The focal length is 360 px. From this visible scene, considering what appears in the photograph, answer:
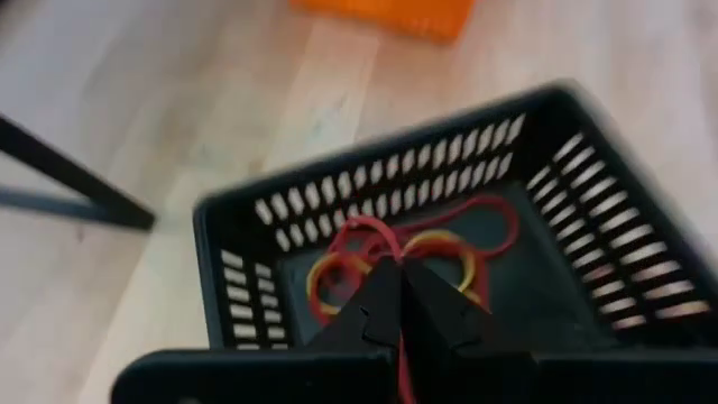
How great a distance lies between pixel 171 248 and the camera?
0.196 meters

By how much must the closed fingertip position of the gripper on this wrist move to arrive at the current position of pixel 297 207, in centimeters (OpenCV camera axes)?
(-3.8, -1.8, 4.9)

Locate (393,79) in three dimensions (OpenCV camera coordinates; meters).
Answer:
(0.020, -0.080, 0.230)

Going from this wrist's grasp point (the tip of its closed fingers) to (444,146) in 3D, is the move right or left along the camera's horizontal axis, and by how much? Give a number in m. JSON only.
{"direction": "right", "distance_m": 0.026}

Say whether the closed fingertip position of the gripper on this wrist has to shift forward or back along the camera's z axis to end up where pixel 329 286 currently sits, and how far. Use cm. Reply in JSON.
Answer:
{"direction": "forward", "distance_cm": 6.2}

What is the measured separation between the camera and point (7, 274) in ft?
0.668

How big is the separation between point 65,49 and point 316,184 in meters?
0.257

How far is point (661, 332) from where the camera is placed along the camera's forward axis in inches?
5.39

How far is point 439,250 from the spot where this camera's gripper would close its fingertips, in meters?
0.072

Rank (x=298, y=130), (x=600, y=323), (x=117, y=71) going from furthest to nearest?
(x=117, y=71) → (x=298, y=130) → (x=600, y=323)

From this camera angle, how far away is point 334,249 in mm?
175

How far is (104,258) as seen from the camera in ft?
0.654

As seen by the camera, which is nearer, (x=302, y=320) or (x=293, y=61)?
(x=302, y=320)

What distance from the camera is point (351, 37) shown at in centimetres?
24.7

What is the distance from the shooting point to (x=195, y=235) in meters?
0.131

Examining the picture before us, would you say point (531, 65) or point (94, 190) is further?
point (531, 65)

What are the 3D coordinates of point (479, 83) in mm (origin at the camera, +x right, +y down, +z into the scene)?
(73, -75, 224)

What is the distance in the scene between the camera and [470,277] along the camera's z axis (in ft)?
0.549

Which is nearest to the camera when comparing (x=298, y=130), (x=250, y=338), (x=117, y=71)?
(x=250, y=338)

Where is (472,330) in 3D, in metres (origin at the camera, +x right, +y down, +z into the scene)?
(0.019, 0.022, 0.063)

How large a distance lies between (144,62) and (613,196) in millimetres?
295

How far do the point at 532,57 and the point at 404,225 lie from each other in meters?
0.142

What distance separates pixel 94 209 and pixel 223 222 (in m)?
0.125

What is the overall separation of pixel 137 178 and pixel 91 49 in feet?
0.412

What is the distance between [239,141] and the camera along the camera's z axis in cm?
22.0

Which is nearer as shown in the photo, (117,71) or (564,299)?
(564,299)

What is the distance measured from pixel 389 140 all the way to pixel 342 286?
0.234 ft
